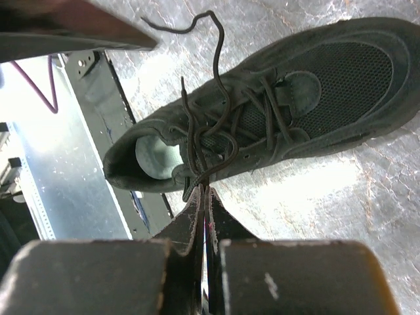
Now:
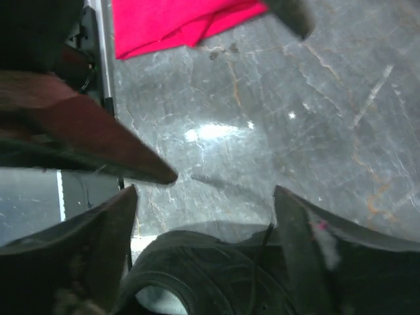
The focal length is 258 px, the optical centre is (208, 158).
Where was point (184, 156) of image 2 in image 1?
[159, 41]
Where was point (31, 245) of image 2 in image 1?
on the gripper
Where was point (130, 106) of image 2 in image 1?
hidden
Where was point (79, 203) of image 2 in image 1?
[101, 132]
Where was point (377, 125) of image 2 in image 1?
out of view
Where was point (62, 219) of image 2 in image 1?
[96, 154]
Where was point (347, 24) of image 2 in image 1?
out of view
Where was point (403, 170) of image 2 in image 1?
out of view
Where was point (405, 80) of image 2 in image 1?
out of view
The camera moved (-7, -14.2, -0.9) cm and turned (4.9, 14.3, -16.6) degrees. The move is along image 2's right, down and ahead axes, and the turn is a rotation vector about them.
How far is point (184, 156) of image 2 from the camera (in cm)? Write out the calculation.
Same point in image 1: (159, 41)
Lens distortion: small
With the camera's turn undone = (159, 41) rotated by (-4.9, -14.3, 16.6) degrees = (126, 41)
Parallax in y = 41 - 156 = -115 px
Pixels from centre = 41 - 158 = -117 px
Depth = (focal length · move down - pixels from centre · move ahead) / parallax = (258 · (-14.2) - (-117) · (-0.9)) / (-115) = (-3663.6 - 105.3) / (-115) = -3768.9 / (-115) = 32.8 cm
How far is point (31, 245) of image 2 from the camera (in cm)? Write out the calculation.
Same point in image 1: it moves with the camera, so can't triangulate
Estimated depth ≈ 7.0 cm
